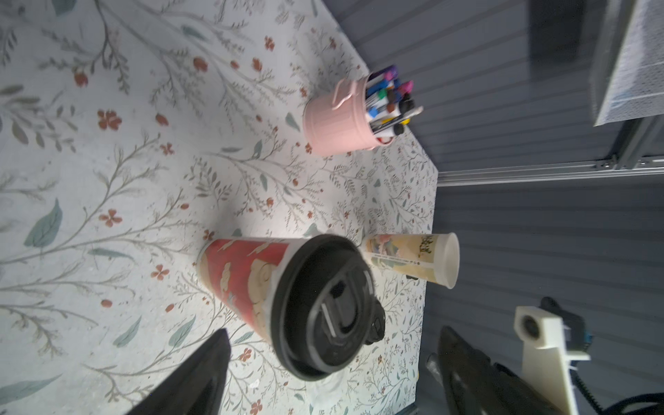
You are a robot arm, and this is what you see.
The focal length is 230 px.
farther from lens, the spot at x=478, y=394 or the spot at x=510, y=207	the spot at x=510, y=207
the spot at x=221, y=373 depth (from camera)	8.8 cm
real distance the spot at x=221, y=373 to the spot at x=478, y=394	8.8 cm
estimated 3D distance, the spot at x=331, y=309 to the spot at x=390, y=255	31.3 cm
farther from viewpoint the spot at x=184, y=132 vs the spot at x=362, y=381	the spot at x=362, y=381
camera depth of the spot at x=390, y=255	43.2 cm
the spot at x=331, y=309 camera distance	14.0 cm
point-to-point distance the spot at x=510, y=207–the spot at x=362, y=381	64.8 cm
